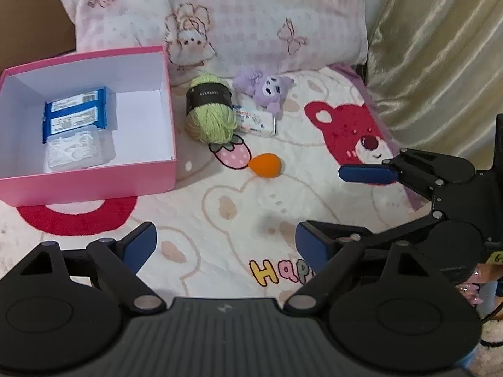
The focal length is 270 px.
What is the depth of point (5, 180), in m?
0.24
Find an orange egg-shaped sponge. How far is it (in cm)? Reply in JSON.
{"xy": [266, 165], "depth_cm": 41.1}
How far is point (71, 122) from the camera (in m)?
0.39
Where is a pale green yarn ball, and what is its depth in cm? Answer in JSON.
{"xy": [211, 124], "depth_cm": 39.1}
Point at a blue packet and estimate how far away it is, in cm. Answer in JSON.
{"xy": [83, 109], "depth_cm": 39.3}
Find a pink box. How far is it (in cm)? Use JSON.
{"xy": [12, 170], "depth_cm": 33.7}
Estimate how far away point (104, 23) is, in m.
0.37
